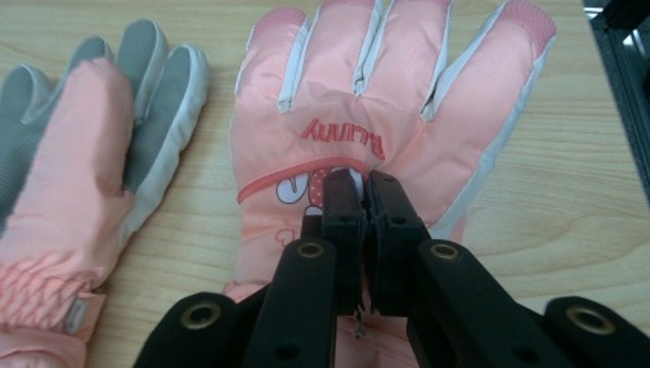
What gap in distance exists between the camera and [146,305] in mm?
162

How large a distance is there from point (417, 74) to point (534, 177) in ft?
0.34

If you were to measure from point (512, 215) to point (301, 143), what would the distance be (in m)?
0.13

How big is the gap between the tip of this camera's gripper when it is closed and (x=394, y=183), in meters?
0.02

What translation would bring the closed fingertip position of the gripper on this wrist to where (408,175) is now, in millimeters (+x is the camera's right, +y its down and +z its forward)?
(24, -10, 19)

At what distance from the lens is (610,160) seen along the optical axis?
189 mm

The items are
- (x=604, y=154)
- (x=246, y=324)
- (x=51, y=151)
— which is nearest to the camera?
(x=246, y=324)

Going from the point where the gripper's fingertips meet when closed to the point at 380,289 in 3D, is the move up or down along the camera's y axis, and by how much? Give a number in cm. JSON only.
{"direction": "down", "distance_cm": 1.9}

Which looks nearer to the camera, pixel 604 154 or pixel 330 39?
pixel 330 39

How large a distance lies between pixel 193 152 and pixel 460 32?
0.19 m

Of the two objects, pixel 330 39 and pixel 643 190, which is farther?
pixel 643 190

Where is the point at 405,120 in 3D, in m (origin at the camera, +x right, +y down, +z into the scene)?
(0.031, -0.024, 0.128)

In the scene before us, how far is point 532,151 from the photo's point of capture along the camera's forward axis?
192 millimetres

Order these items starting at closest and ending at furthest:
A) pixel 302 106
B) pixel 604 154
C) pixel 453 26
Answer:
pixel 302 106 → pixel 604 154 → pixel 453 26

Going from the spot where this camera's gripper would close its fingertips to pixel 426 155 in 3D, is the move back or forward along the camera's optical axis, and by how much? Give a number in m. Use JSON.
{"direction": "forward", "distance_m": 0.019}

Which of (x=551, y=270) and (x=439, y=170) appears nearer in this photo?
(x=439, y=170)

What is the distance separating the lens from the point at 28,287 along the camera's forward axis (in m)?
0.13

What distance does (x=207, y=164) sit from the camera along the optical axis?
0.630ft

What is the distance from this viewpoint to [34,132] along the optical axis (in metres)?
0.18

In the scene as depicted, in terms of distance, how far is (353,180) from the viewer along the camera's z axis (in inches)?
4.24

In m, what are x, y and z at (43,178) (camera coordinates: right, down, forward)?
(-0.119, -0.002, 0.140)

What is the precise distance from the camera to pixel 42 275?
135 millimetres

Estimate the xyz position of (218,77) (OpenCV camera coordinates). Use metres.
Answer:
(-0.069, -0.070, 0.218)

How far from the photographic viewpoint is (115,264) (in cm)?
15.7

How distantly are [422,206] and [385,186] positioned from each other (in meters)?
0.04

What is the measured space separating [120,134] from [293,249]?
0.12 metres

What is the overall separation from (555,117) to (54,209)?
0.27 m
